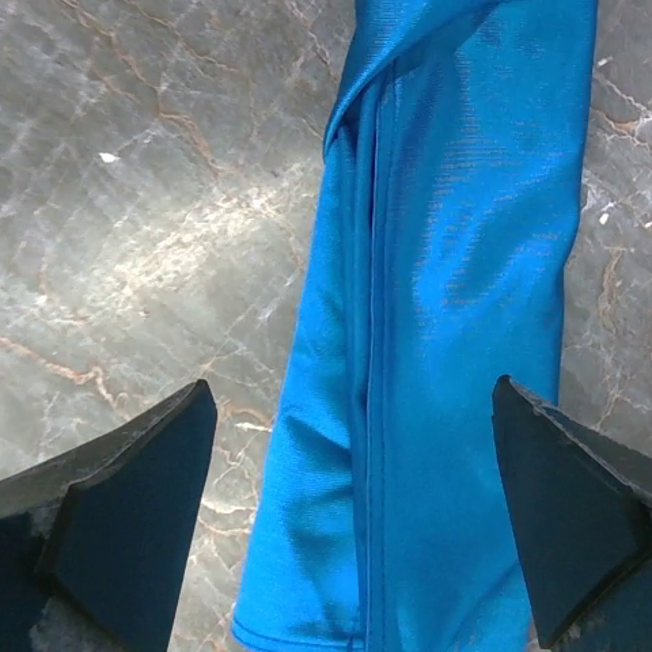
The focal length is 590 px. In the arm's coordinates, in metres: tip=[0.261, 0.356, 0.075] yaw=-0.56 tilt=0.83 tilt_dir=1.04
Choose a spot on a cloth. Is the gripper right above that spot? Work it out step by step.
Cloth: pixel (349, 394)
Going straight down, the gripper lands at: (358, 368)
Gap right in the picture ≈ -0.004 m
Gap up in the picture ≈ -0.009 m
Picture right, in the arm's axes = (cos(yaw), sin(yaw)) = (cos(-0.56), sin(-0.56)) = (0.847, -0.531)
Picture up, in the arm's axes = (-sin(yaw), cos(yaw)) = (0.531, 0.847)
Move = gap right × picture right + gap up × picture up = -0.004 × (0.847, -0.531) + (-0.009) × (0.531, 0.847) = (-0.008, -0.005) m
Goal = tip + move = (0.261, 0.356) + (-0.008, -0.005) = (0.253, 0.351) m
Length of the move = √((-0.008)² + (-0.005)²) = 0.009 m
Lined up (within 0.02 m)? 0.009 < 0.02, so yes
